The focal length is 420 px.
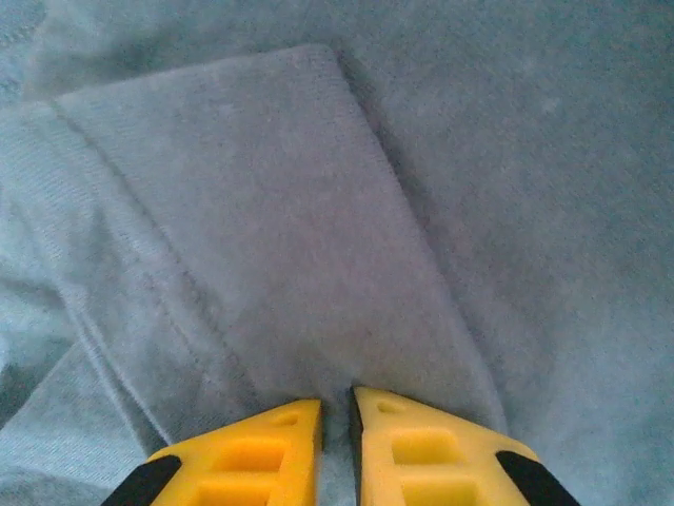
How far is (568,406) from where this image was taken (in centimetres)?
8.6

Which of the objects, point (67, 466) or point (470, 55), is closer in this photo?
point (470, 55)

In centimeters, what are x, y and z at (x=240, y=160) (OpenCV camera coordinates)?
(-1.7, -1.8, 7.9)

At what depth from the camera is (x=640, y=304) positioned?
77 mm

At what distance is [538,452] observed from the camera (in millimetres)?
91

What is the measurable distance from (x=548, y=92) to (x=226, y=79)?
0.181ft

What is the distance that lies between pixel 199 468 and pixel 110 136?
0.063 m

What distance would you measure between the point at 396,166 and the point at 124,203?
0.055 metres

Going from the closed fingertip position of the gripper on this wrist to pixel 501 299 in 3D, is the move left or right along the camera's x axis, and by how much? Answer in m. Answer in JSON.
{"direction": "right", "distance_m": 0.032}

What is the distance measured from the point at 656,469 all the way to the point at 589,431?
0.018 m

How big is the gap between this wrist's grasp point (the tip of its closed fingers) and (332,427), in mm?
5

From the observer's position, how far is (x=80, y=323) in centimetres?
8.8

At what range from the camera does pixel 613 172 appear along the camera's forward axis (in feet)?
0.228

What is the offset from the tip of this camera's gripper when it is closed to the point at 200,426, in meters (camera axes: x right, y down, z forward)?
(-0.031, 0.004, 0.000)

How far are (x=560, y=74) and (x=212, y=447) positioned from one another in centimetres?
8.3

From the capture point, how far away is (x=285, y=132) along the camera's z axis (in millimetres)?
76

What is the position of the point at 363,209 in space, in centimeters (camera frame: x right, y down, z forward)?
(0.6, -0.8, 7.8)

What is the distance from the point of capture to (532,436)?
9.0cm

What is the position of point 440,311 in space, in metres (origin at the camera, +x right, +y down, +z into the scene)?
(0.021, 0.011, 0.081)

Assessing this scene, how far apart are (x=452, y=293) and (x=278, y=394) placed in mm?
42

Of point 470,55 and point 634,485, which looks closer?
point 470,55

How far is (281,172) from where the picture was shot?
0.078m

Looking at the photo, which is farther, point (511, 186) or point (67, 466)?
point (67, 466)

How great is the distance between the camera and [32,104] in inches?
3.15
